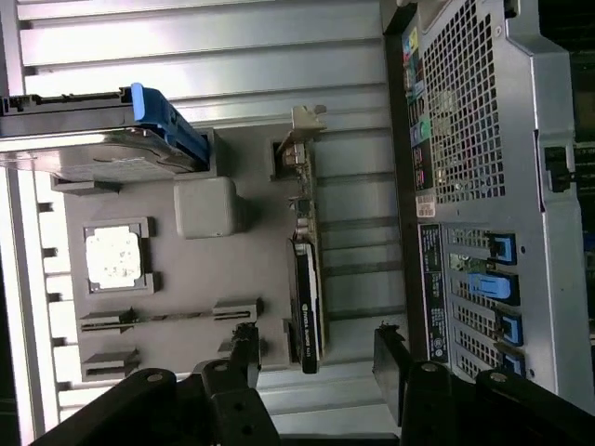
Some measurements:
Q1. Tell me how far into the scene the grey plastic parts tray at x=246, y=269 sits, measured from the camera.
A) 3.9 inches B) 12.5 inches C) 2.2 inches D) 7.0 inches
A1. B)

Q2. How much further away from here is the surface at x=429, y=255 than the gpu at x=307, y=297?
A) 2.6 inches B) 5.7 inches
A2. A)

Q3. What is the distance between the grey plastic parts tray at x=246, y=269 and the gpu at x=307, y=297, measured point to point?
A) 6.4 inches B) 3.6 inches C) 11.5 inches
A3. B)

